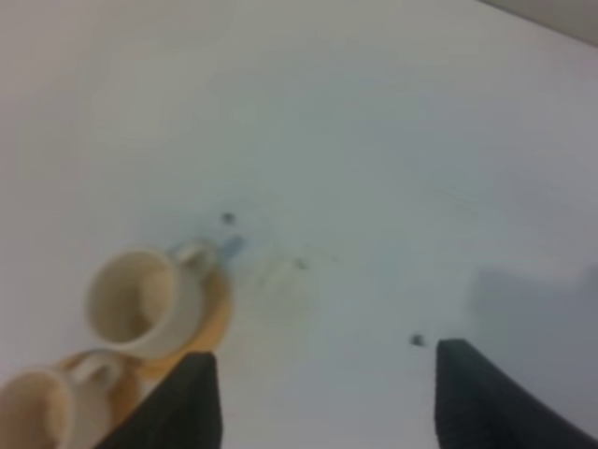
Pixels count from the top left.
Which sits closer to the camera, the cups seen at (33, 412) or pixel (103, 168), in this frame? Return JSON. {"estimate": "cups seen at (33, 412)"}
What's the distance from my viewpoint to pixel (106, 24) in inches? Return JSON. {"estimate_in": 15.7}
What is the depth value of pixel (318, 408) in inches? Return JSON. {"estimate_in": 10.9}
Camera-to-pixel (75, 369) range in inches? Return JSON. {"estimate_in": 10.9}
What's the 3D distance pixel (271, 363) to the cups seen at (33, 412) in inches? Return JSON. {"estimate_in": 4.7}
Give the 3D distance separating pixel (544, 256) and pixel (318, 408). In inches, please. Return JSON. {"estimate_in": 5.1}
